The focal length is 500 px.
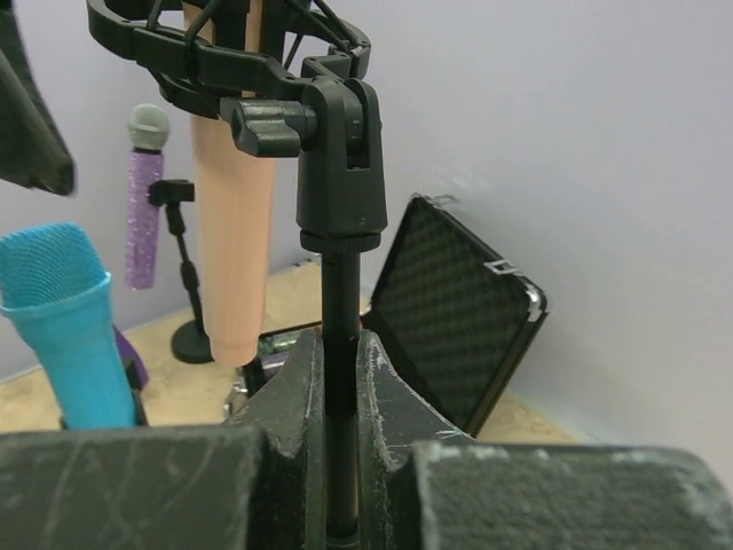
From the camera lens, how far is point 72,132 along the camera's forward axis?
71.5cm

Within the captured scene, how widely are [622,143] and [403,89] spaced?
335 mm

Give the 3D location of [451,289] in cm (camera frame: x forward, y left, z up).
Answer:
(63.3, -10.7, -1.8)

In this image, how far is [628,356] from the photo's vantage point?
1.914ft

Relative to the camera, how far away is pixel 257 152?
0.338 feet

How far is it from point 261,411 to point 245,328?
0.539 feet

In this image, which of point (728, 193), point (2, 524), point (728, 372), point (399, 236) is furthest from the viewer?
point (399, 236)

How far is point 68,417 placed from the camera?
0.809 feet

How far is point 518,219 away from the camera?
0.65 meters

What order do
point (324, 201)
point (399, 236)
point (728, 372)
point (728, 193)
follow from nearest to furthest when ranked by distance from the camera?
point (324, 201) < point (728, 193) < point (728, 372) < point (399, 236)

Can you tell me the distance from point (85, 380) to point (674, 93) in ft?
1.77

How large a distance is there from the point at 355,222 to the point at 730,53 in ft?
1.58

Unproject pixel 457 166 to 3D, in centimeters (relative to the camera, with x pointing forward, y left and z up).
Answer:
(70.5, -12.7, 15.2)

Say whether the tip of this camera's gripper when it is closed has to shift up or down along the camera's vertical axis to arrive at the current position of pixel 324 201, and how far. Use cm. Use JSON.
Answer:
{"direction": "up", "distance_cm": 4.5}

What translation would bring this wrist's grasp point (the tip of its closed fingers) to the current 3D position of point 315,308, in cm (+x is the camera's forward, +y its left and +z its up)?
(73.5, 8.4, -3.2)

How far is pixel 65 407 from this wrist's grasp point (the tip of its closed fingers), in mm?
177

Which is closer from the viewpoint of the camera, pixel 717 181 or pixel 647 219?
pixel 717 181

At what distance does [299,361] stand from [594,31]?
0.55 m

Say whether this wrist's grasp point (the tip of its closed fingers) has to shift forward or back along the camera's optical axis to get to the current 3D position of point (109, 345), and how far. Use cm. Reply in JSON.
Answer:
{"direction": "forward", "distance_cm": 9.9}

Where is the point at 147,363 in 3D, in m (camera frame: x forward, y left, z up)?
(0.762, 0.344, -0.139)

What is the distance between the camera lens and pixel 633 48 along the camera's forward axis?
1.627 feet

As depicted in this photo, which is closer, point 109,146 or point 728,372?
point 728,372

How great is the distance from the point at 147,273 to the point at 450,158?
17.67 inches

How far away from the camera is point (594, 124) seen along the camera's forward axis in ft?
1.78

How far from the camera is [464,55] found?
648 mm

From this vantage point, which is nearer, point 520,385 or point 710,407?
point 710,407

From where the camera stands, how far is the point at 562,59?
1.812ft
